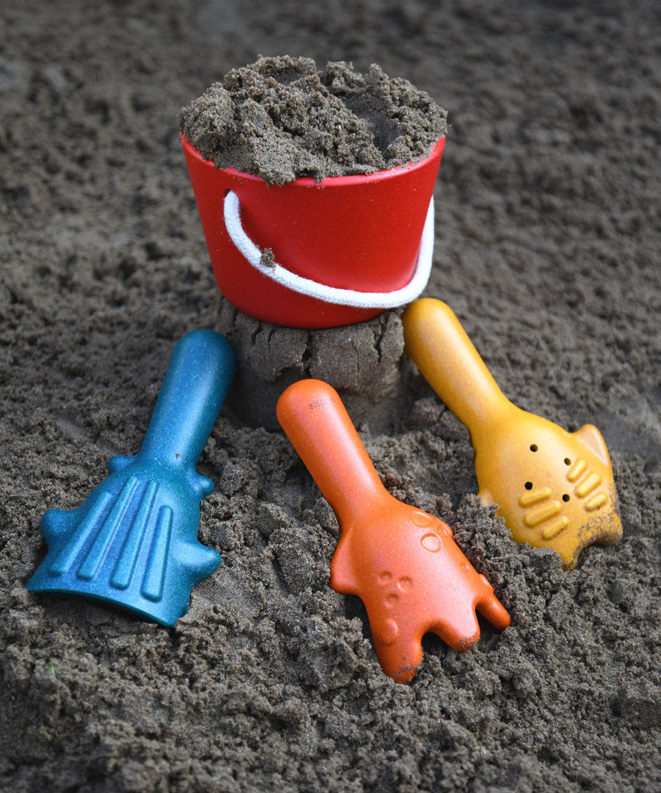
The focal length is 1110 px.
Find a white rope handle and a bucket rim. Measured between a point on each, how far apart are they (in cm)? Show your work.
White rope handle: pixel (333, 290), depth ≈ 57.0 cm
Bucket rim: pixel (327, 180), depth ≈ 53.6 cm
Difference in the image plane ≈ 5.0 cm
Depth difference = 57.0 − 53.6 = 3.4 cm
Total distance = √(difference in the image plane² + depth difference²) = √(5.0² + 3.4²) = 6.0 cm
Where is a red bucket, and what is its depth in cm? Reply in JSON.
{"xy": [317, 241], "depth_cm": 55.7}
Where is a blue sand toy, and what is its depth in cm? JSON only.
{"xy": [148, 501], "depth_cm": 54.7}
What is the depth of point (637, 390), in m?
0.695
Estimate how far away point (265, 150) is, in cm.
53.8
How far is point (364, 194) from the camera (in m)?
0.543
